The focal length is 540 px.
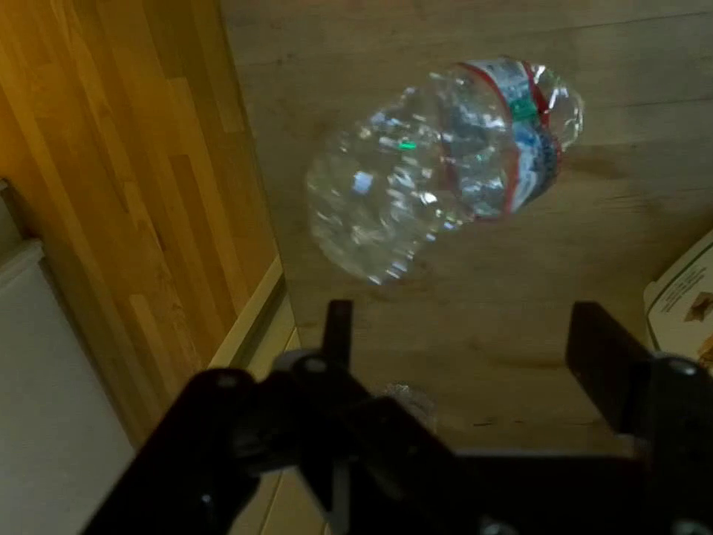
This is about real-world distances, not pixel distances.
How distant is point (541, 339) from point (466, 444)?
0.436 ft

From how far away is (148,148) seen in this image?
4.554 ft

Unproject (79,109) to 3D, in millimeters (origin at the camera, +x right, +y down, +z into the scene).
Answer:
(-691, -394, 1365)

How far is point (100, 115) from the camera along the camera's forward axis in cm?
136.1

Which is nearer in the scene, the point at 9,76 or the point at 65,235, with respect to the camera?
the point at 9,76

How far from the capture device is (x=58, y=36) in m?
1.276

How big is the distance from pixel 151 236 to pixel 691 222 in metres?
1.421

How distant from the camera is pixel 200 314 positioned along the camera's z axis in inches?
65.21

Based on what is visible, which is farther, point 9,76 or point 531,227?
point 9,76

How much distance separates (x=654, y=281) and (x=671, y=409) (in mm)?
315

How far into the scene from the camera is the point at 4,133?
1.442 meters

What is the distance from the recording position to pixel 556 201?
14.29 inches

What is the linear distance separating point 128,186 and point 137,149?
0.117 metres

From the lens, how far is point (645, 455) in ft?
0.292

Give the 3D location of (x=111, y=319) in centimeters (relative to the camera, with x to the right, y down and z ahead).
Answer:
(-77.7, 16.6, 172.9)

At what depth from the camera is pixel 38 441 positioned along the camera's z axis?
1.608 m

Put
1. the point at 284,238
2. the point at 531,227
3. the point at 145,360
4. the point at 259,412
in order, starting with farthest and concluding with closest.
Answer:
the point at 145,360 → the point at 284,238 → the point at 531,227 → the point at 259,412
